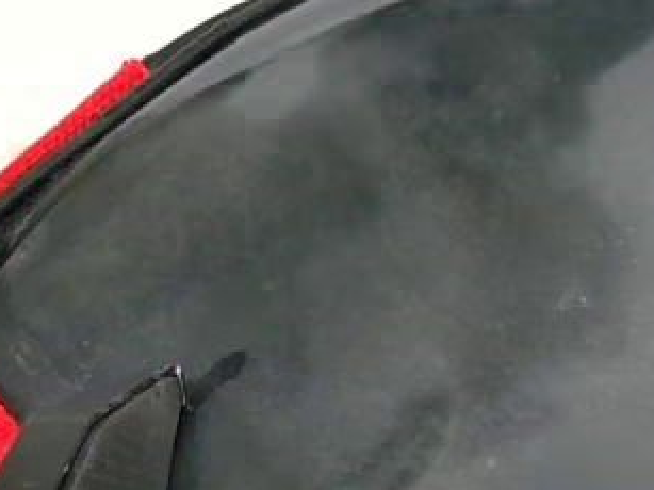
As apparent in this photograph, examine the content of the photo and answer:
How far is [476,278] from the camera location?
11.6 centimetres

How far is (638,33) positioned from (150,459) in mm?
99

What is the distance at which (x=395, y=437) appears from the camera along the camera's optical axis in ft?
0.341

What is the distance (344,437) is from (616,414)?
35 mm

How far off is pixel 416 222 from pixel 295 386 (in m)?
0.030

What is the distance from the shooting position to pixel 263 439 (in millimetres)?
105

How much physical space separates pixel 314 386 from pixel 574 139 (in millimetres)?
54

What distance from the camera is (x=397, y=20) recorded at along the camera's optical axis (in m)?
0.133

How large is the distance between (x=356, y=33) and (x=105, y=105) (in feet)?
0.131

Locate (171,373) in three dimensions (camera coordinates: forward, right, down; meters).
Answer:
(0.106, -0.019, 0.016)

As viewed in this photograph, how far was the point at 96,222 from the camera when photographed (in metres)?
0.123

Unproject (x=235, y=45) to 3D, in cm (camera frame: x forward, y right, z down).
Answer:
(13.4, -1.4, -3.1)

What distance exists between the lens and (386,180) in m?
0.123

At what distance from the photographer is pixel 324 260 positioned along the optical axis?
0.117 m

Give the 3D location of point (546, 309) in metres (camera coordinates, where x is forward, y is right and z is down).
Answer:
(0.112, 0.030, 0.009)

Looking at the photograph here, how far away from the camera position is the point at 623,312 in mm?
111

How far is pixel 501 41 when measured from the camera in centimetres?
13.3

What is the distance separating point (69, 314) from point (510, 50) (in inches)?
3.02
